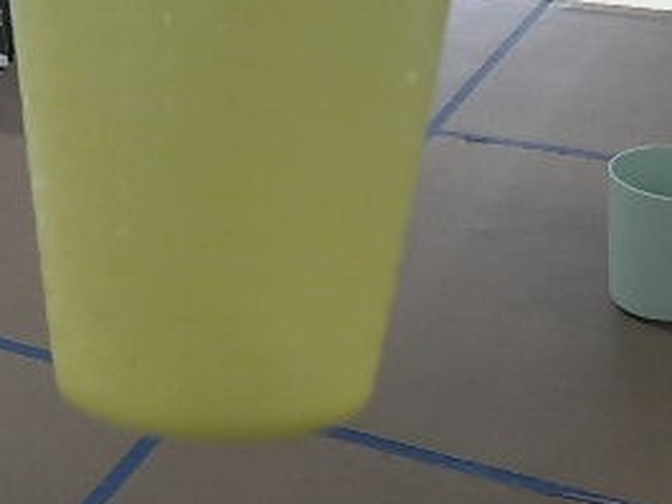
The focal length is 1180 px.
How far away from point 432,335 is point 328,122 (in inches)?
20.42

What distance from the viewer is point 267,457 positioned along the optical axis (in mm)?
579

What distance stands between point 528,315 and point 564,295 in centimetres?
3.4

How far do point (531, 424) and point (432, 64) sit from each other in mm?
447

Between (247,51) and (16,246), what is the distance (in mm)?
640

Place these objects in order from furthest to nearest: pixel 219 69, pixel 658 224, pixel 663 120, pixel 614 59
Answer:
pixel 614 59 > pixel 663 120 > pixel 658 224 > pixel 219 69

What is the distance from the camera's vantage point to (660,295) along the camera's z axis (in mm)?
684

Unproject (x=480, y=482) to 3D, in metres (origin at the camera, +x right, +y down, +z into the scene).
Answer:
(0.069, 0.111, 0.564)

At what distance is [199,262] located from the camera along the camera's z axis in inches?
6.76

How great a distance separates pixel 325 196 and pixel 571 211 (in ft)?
2.201

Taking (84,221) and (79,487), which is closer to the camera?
(84,221)

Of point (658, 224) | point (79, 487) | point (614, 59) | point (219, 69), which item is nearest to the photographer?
point (219, 69)

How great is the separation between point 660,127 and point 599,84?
9.6 cm

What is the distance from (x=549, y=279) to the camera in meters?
0.737

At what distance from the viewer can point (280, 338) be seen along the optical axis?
0.582ft

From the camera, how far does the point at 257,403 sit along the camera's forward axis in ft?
0.590

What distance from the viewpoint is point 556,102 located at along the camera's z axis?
1.000 metres

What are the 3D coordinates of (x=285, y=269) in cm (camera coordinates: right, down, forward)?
(-0.8, 0.3, 17.4)

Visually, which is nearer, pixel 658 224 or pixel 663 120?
pixel 658 224

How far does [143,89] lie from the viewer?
6.41 inches

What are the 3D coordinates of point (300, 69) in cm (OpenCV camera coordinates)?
(-0.5, -2.5, 16.3)

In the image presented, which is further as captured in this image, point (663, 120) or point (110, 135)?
point (663, 120)

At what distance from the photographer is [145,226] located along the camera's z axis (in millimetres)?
171
